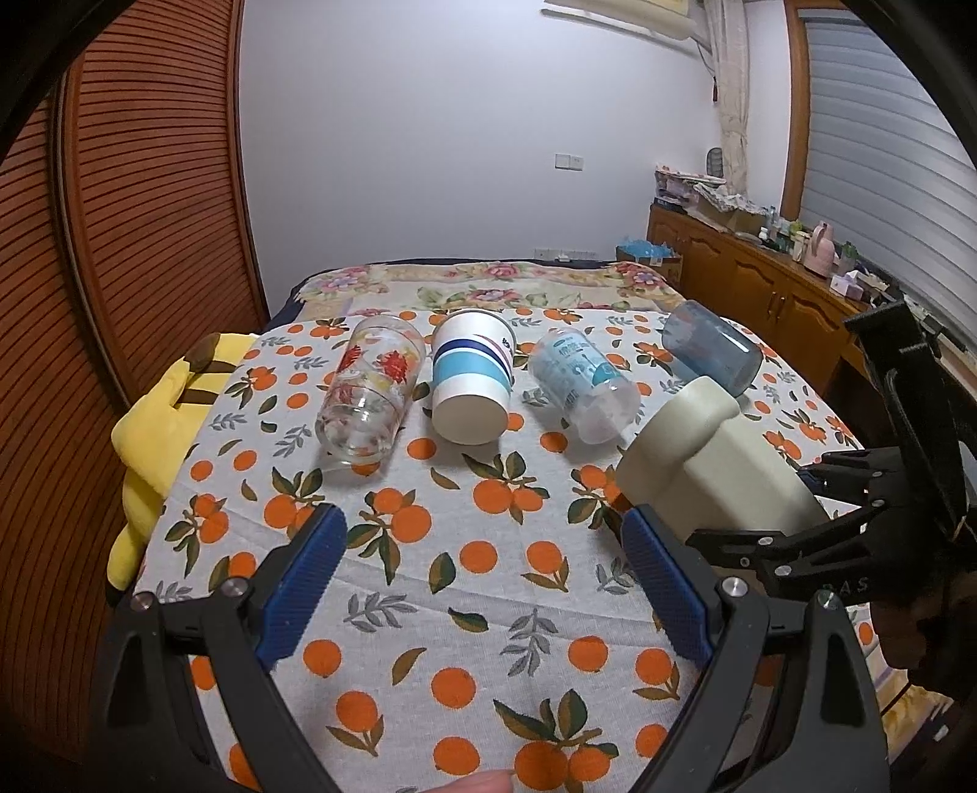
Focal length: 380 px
Q1. To move the blue tumbler farther from the frame's centre, would a right or left pan of the camera help? Answer in JSON.
A1. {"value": "left"}

Q2. Which piece, right or left, would the striped paper cup land in if the picture were sliced top to bottom at a point between the striped paper cup and the blue tumbler? Answer in JSON.
A2. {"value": "left"}

